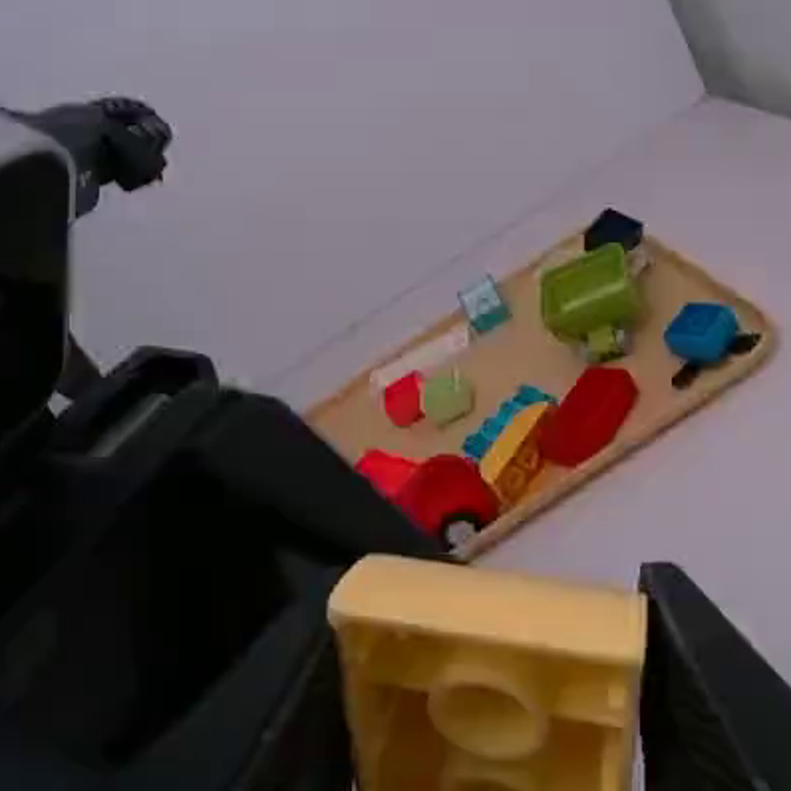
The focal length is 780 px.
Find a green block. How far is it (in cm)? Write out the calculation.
Position in the image: (446, 392)
Endpoints: (424, 408), (469, 383)
Apparent span = sqrt((469 - 424)^2 + (408 - 383)^2) = 51 px
Actual span: about 3.7 cm
Depth = focal length * actual span / apparent span = 780 * 3.7 / 51 = 56.6 cm
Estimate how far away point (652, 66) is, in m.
0.776
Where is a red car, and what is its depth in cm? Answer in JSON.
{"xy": [446, 497], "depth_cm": 45.4}
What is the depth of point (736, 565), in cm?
36.0
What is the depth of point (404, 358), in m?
0.661
